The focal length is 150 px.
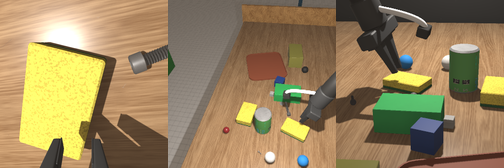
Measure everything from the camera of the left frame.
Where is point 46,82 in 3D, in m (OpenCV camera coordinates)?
(-0.036, -0.002, 0.142)

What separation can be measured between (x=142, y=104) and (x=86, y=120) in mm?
62

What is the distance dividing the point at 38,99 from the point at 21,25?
0.261ft

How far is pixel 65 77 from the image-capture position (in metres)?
0.137

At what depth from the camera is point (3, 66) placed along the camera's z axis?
17.5 cm

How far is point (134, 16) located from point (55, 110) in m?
0.116

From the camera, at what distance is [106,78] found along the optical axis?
0.510 feet

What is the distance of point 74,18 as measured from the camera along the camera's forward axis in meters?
0.146

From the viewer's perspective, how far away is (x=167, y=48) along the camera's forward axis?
0.125 m

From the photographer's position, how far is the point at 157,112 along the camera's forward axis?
0.506 feet

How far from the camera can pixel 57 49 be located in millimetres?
132

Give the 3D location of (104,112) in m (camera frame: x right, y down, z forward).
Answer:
(0.023, 0.032, 0.166)

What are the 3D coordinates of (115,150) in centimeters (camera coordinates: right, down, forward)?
(3.8, 7.8, 17.6)

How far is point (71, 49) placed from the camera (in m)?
0.154

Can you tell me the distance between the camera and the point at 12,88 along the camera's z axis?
7.11 inches
